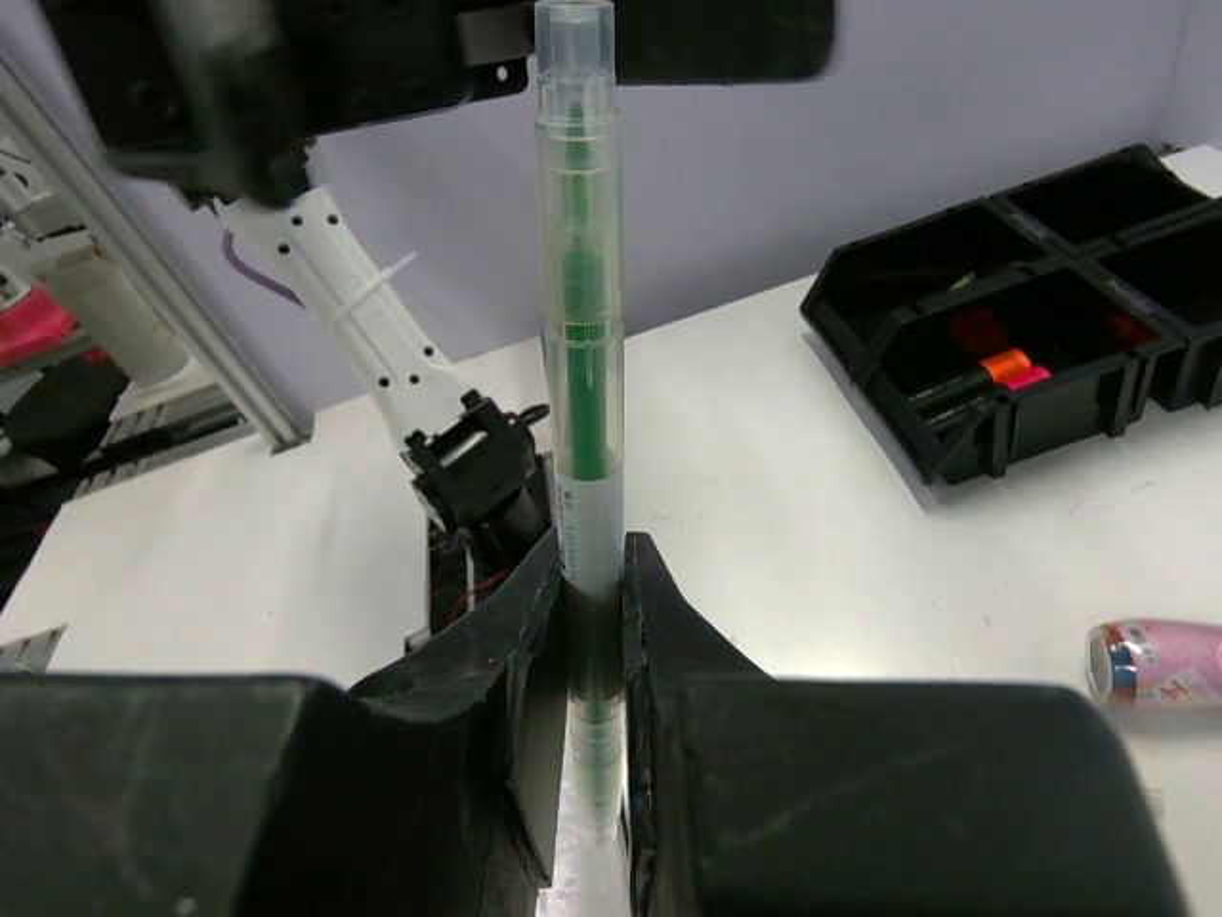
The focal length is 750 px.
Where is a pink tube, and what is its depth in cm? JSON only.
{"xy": [1142, 663], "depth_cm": 37.9}
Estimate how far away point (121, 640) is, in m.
0.67
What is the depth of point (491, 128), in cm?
67.7
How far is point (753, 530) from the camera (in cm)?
56.6
